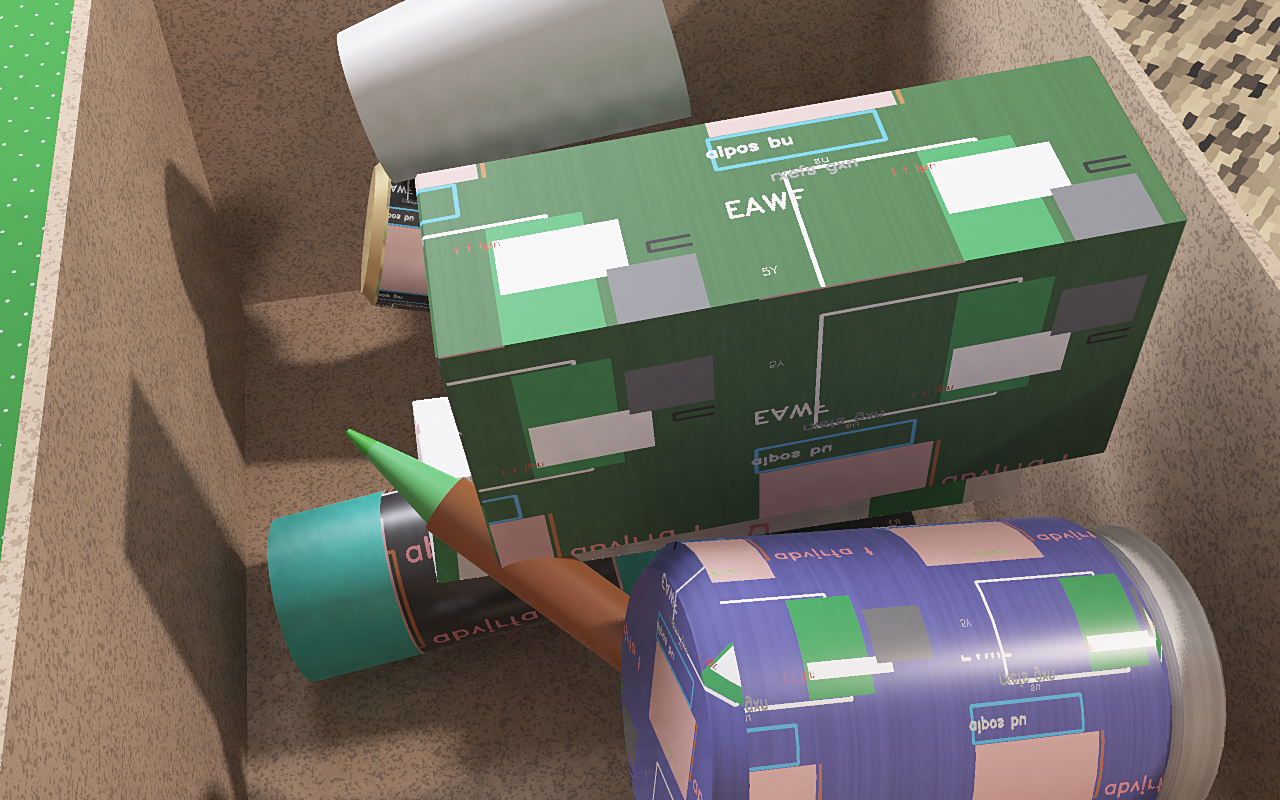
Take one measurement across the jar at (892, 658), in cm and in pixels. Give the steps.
Actual size ~ 14.2 cm
Edge pixels: (621, 658), (1219, 658)
Size in pixels = 1219 - 621 = 598 px
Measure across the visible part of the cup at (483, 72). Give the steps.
Actual size ~ 10.1 cm
Edge pixels: (354, 102), (670, 31)
Size in pixels = sqrt((670 - 354)**2 + (102 - 31)**2) = 324 px
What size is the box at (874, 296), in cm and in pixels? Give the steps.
Actual size ~ 17.2 cm
Edge pixels: (440, 374), (1178, 243)
Size in pixels = sqrt((1178 - 440)**2 + (374 - 243)**2) = 750 px
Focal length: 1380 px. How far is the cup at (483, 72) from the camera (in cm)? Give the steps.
Distance from the camera = focal length * actual size / size in pixels = 1380 * 10.1 / 324 = 43.0 cm
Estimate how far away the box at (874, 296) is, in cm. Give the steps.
Distance from the camera = focal length * actual size / size in pixels = 1380 * 17.2 / 750 = 31.6 cm
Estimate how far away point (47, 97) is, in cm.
73.9
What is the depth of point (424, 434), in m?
0.41
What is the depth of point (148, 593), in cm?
37.9
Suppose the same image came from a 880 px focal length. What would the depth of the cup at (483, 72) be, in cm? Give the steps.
Distance from the camera = focal length * actual size / size in pixels = 880 * 10.1 / 324 = 27.4 cm
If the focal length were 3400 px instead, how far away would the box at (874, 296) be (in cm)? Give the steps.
Distance from the camera = focal length * actual size / size in pixels = 3400 * 17.2 / 750 = 78.0 cm
